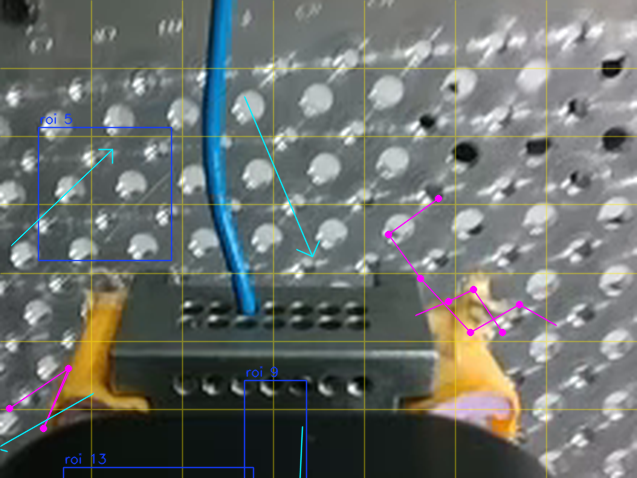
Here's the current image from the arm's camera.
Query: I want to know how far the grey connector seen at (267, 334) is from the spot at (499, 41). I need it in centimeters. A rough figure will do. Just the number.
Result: 16
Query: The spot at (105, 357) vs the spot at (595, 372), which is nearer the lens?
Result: spot at (105, 357)
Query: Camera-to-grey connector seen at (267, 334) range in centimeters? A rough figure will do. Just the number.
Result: 11
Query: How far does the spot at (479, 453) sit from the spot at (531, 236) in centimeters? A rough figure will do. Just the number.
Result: 18
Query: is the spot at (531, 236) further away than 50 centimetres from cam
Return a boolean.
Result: false
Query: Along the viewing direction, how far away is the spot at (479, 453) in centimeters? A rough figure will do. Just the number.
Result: 8
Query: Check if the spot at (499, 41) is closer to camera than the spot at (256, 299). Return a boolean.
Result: false
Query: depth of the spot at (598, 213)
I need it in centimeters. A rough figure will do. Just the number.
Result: 25
